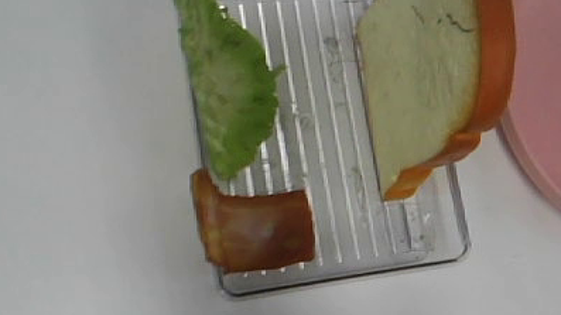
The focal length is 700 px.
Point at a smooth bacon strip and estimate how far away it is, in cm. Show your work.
Location: (249, 232)
Edges: (197, 222), (310, 213)
Span in the image = sqrt((310 - 197)^2 + (222 - 213)^2) = 113 px
Physical span: about 6.3 cm
Distance = focal length * physical span / span in the image = 700 * 6.3 / 113 = 39.0 cm
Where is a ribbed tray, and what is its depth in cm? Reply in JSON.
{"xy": [315, 153], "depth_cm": 41.0}
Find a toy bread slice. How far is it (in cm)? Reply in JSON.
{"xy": [438, 27], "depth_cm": 32.1}
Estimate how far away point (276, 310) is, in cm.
39.1
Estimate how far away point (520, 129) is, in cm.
40.6
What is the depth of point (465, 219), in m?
0.420
